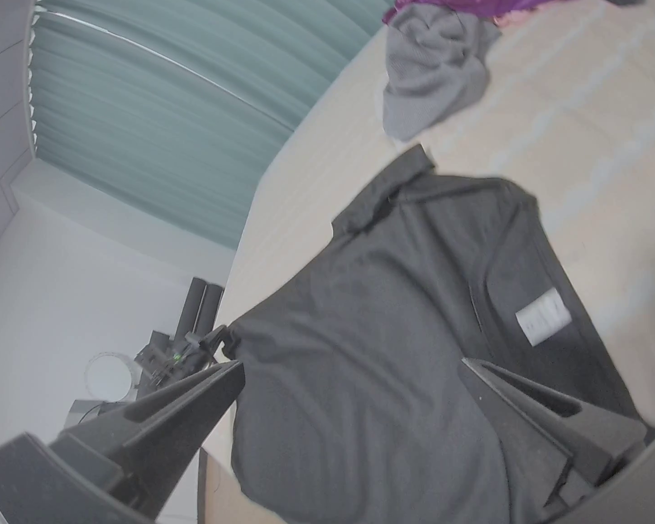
The photo places the spot at 411,275 at a depth of 216mm.
The spot at 193,247 lies at roughly 2481mm from the camera.
The distance from the camera to the spot at 389,271 comes out to 243mm.
The distance from the camera to the spot at 456,446 is 125mm.
Between the spot at 289,109 and the spot at 318,33, the more distant from the lens is the spot at 289,109.
